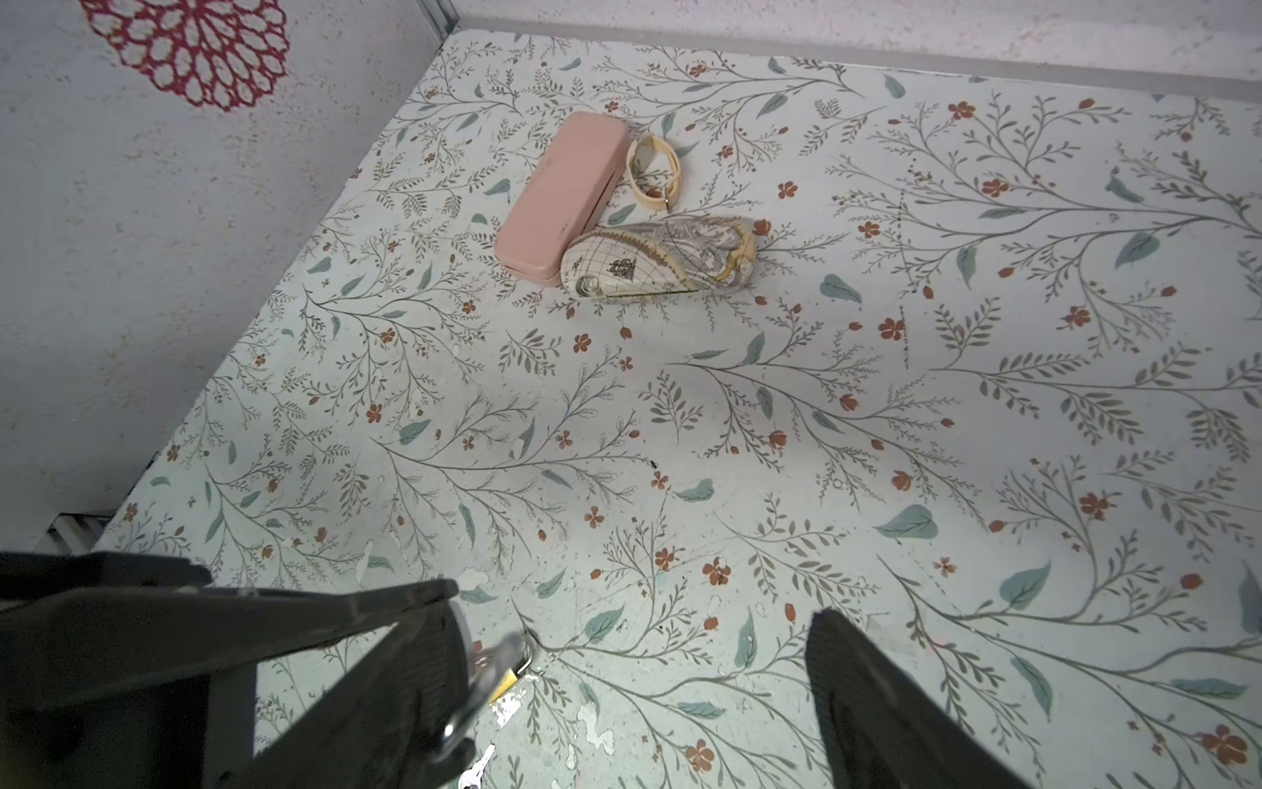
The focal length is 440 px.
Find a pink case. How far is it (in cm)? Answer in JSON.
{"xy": [576, 176], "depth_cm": 40.2}
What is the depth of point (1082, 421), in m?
0.27
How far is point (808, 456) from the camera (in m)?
0.30
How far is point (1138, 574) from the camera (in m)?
0.24
